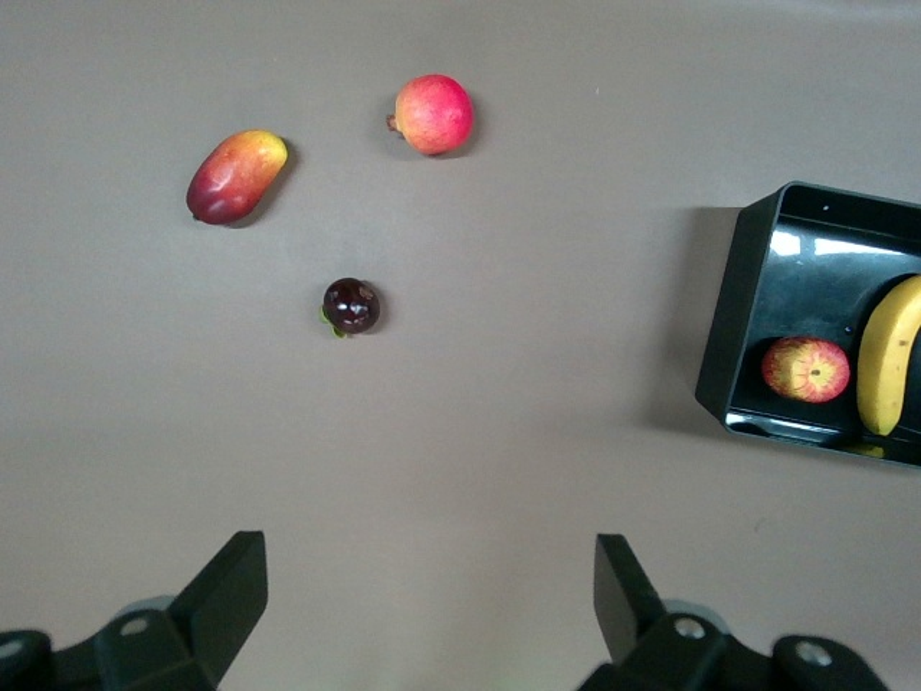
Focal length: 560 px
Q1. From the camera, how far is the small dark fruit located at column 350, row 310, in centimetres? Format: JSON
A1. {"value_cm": 58.2}

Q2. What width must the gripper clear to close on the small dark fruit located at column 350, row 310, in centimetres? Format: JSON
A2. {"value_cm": 5.9}

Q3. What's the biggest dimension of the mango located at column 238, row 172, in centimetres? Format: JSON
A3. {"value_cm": 11.5}

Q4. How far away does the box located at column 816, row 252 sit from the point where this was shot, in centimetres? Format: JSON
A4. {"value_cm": 61.1}

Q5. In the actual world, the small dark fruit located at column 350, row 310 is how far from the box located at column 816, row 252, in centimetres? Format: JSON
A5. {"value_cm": 51.3}

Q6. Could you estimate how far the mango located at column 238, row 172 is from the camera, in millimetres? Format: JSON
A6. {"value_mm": 566}

